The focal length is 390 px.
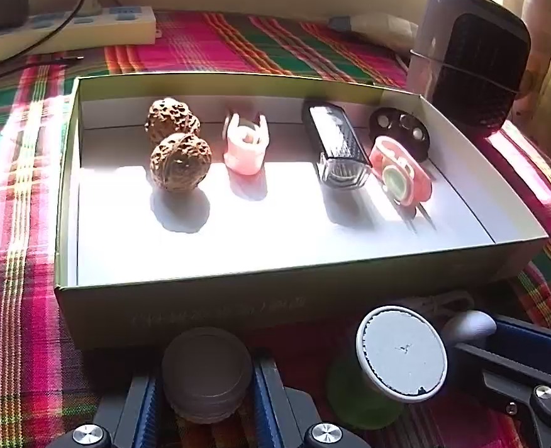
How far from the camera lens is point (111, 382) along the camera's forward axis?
0.112m

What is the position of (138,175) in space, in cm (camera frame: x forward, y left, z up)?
(18.6, 6.8, 2.6)

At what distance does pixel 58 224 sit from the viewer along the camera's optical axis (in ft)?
0.355

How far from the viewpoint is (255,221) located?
0.595ft

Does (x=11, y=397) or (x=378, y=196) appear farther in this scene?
(x=378, y=196)

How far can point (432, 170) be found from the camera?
264 millimetres

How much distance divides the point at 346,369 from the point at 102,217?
120mm

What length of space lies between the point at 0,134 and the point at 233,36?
288 mm

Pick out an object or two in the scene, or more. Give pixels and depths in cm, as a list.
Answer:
- pink clip [246, 142]: 20.9 cm
- open box [287, 274]: 11.9 cm
- small heater [473, 60]: 28.0 cm
- power strip [111, 29]: 31.2 cm

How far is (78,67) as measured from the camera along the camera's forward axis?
27.7 centimetres

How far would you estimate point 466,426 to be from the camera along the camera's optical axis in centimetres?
13.1

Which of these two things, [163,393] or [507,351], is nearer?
[163,393]

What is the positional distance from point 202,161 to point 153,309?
8.4 centimetres

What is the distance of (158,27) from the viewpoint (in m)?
0.392

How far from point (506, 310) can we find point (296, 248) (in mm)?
125

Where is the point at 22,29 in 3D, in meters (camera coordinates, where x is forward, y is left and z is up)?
(0.281, 0.230, 0.197)

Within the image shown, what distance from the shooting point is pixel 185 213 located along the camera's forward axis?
0.174 meters

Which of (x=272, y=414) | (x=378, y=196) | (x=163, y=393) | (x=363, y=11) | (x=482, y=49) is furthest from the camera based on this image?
(x=363, y=11)
